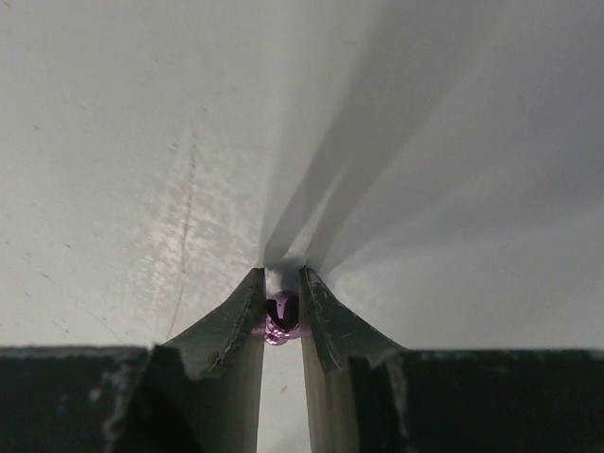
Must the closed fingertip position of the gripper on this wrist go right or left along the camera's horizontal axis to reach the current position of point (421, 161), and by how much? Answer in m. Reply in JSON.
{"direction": "right", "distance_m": 0.039}

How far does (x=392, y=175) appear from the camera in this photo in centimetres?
11.4

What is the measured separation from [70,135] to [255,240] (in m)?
0.068

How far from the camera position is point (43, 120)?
123 mm

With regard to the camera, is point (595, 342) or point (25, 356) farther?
point (595, 342)

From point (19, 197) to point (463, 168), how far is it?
0.157 metres

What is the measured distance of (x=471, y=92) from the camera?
9.6cm

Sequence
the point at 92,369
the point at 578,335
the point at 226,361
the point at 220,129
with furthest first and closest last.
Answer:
the point at 578,335
the point at 220,129
the point at 226,361
the point at 92,369

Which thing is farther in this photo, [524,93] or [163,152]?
[163,152]

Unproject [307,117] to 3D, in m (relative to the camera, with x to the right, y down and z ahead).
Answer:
(0.001, -0.029, 0.107)

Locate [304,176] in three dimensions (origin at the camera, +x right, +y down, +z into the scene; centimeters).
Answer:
(0.1, -1.5, 12.0)

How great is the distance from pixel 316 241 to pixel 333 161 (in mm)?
32

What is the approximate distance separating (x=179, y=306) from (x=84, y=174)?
0.238 ft

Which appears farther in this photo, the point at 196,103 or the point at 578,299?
the point at 578,299

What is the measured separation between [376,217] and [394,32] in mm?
54

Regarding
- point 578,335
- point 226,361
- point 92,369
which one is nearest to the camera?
point 92,369

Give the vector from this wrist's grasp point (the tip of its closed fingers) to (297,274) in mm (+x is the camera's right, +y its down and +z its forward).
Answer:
(6, 0, 1)

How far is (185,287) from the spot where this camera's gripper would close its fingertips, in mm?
47

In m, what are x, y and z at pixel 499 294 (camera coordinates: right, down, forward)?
(0.066, 0.023, 0.138)

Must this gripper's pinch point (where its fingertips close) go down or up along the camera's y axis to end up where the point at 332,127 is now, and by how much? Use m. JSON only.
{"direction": "up", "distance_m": 0.044}

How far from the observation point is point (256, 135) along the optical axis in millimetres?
113

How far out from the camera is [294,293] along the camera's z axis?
0.511 feet

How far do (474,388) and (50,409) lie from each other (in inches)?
1.30

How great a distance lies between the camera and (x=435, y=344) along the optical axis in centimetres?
16.4

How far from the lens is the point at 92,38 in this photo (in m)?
0.102

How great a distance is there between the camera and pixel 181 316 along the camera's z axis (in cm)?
18.5

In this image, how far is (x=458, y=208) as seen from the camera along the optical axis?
118 mm
